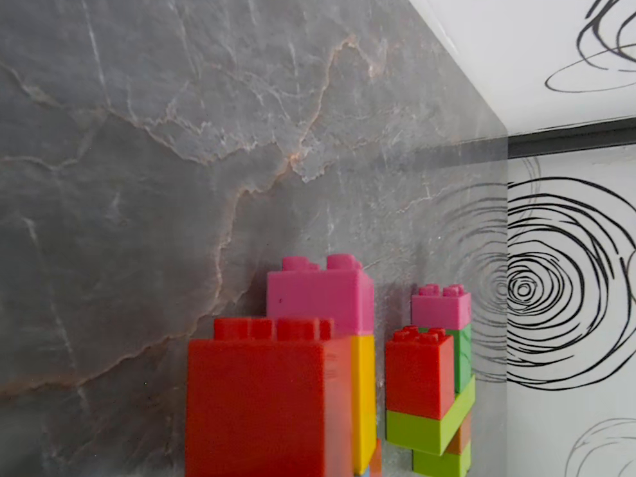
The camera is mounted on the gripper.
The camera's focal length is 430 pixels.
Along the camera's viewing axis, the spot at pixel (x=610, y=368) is 673 mm out.
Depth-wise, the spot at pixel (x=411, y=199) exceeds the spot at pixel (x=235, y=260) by 146 mm.
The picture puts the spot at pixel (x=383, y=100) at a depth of 236 mm.
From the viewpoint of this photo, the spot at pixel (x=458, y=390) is 264 mm away.
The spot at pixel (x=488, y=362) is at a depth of 536 mm.
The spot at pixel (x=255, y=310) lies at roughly 139 mm from the camera.
